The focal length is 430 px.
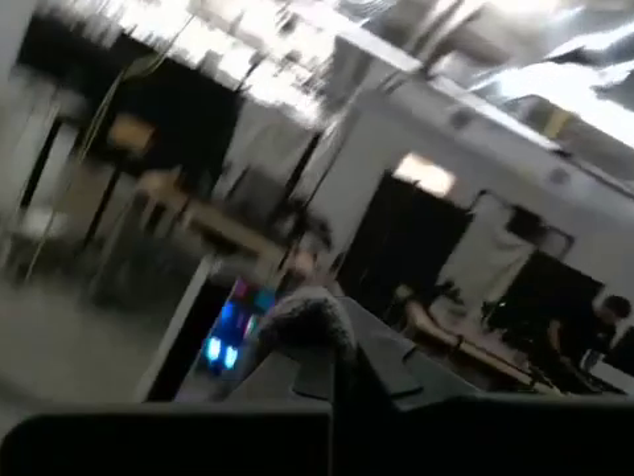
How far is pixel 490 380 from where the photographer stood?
3.084 meters

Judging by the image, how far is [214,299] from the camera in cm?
169.1

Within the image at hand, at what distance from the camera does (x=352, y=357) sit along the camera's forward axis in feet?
0.256

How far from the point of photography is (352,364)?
77mm

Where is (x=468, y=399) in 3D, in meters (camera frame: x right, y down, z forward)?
(0.017, 0.018, 0.049)

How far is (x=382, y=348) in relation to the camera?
0.252ft

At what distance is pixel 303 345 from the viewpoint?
77mm

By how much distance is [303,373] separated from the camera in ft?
0.220

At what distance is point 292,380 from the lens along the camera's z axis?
6.5 centimetres

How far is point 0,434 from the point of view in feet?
0.113
